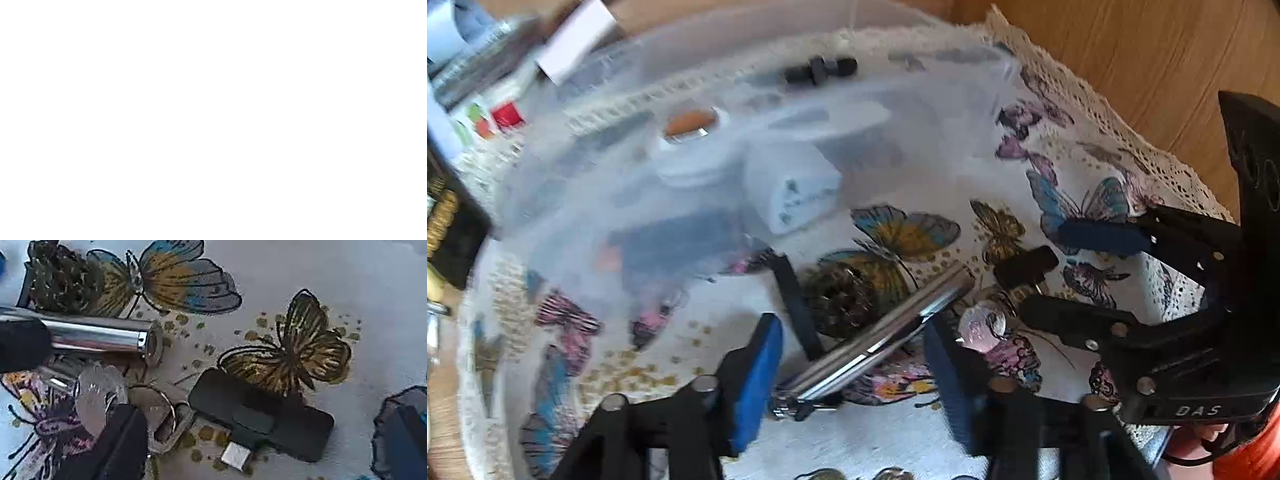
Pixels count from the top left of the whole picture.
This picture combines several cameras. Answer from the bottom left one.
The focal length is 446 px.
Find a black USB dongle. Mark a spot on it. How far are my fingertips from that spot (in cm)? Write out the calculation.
Where the fingertips would meet: at (268, 428), depth: about 12.9 cm
Black USB dongle: at (265, 414), depth: about 12.9 cm
Forward = object depth - fingertip depth = 12.9 - 12.9 = 0.0 cm
Right of the fingertips: about -0.1 cm
Down from the fingertips: about -0.4 cm
Distance = sqrt(forward^2 + right^2 + down^2) = sqrt(0.0^2 + (-0.1)^2 + (-0.4)^2) = 0.4 cm
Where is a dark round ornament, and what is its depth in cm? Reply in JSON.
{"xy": [60, 277], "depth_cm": 17.3}
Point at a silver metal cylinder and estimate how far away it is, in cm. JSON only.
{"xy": [107, 336], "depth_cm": 14.6}
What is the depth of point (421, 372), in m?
0.137
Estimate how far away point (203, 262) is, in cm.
17.6
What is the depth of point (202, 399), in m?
0.136
